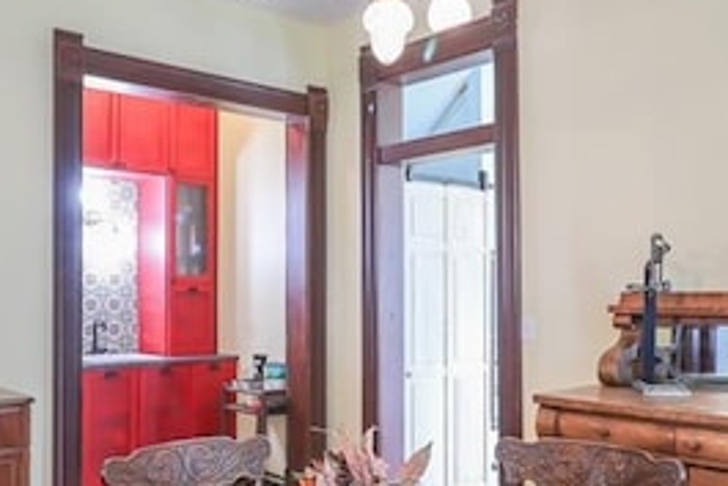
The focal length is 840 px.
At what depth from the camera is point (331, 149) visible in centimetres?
486

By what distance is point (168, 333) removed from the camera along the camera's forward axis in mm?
5983

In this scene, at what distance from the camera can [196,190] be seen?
20.4 feet

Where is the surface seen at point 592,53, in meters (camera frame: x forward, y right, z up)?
(3.70, 0.97, 0.81)

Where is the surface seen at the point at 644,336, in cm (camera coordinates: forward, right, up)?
(317, 104, -35)

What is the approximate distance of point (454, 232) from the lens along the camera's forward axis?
5175 mm

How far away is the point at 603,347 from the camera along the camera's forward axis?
11.7 ft

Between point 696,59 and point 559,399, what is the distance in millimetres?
1457

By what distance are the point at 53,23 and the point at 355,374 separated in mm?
2383

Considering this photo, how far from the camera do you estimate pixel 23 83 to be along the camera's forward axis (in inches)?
147

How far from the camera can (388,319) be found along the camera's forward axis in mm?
4641

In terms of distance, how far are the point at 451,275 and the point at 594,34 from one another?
1.85 metres

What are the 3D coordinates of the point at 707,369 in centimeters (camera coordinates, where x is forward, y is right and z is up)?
(325, 131, -49)

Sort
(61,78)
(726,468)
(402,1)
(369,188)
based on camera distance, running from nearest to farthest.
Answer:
(402,1), (726,468), (61,78), (369,188)

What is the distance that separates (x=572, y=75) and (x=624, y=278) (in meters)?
0.93

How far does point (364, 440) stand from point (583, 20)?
8.90 feet

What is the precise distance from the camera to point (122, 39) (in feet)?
13.4

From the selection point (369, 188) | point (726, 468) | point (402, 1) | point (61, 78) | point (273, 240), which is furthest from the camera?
point (273, 240)

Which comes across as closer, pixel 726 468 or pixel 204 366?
pixel 726 468

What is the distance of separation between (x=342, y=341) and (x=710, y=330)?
211cm

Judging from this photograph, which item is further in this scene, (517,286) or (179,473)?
(517,286)

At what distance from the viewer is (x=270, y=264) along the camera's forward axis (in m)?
5.82

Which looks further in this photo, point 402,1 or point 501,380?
point 501,380
